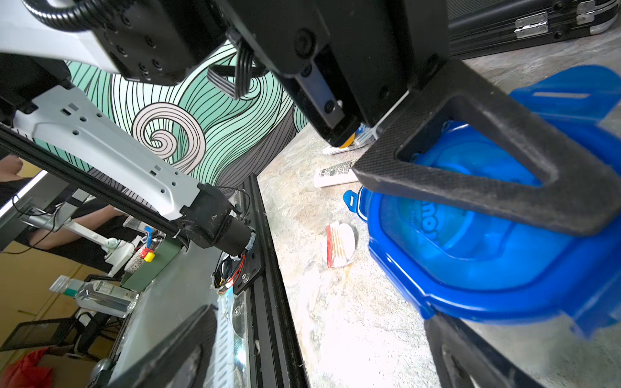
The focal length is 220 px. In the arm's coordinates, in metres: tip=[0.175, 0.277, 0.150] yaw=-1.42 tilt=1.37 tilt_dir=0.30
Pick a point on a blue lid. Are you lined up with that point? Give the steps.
Blue lid: at (473, 265)
Where the gripper would land if lowered vertically: (425, 384)
Error right in the picture ≈ 0.063 m
Error up in the picture ≈ 0.008 m
Picture right, in the arm's axes = (cos(yaw), sin(yaw)) = (cos(-1.42), sin(-1.42)) = (0.150, -0.989)
Picture up, in the arm's axes = (-sin(yaw), cos(yaw)) = (0.989, 0.150)
Move = error right × picture right + error up × picture up = 0.063 × (0.150, -0.989) + 0.008 × (0.989, 0.150) = (0.017, -0.061) m
New position = tip + move = (0.175, 0.277) + (0.017, -0.061) = (0.192, 0.216) m
Length of the move = √(0.017² + (-0.061)²) = 0.063 m
Lined up (within 0.02 m)? 0.063 ≥ 0.02, so no
